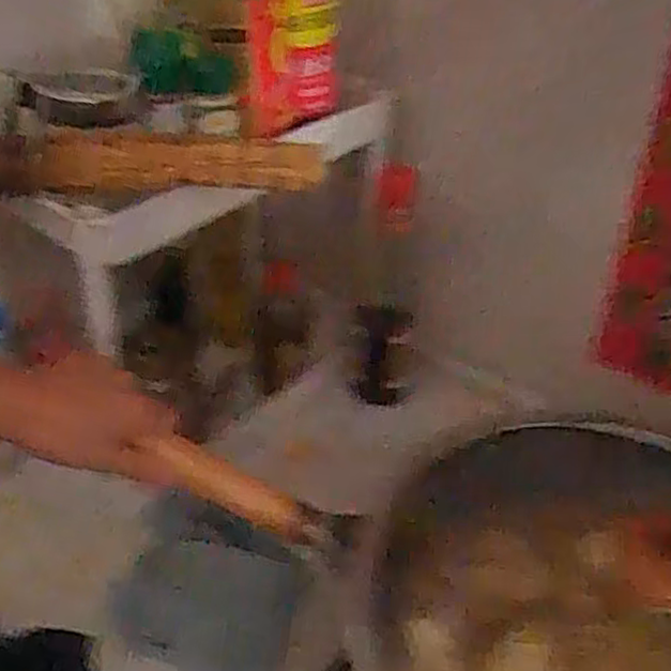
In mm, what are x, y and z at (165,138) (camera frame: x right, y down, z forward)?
(-113, -130, 469)

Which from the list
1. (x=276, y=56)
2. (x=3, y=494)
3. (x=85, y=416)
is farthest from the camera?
(x=3, y=494)

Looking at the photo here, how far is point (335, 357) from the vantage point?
2.497 feet

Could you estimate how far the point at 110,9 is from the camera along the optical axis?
2.106 ft

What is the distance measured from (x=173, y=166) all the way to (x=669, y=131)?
0.368 m

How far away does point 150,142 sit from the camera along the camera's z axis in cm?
46.7

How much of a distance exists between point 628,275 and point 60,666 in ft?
1.695

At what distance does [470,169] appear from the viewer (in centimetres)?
77.5

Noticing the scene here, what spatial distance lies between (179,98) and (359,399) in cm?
36.4

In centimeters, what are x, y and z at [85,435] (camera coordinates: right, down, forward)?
(-15.1, 5.9, 43.9)

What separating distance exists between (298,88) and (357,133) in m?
0.066

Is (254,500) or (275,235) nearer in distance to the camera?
(254,500)

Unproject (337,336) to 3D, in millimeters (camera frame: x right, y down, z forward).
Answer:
(0, -1, 752)

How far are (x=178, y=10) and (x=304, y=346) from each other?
1.134 feet

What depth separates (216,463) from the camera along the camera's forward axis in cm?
47.6

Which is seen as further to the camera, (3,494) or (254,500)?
(3,494)

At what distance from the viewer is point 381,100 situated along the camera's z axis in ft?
2.061

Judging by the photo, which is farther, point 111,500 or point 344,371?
point 344,371

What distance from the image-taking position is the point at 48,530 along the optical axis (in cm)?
66.9

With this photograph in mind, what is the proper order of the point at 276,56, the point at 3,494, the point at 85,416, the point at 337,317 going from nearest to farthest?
the point at 85,416, the point at 276,56, the point at 3,494, the point at 337,317

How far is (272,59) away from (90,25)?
0.631ft

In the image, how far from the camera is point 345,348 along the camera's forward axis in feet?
2.481

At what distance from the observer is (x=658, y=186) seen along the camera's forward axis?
590mm
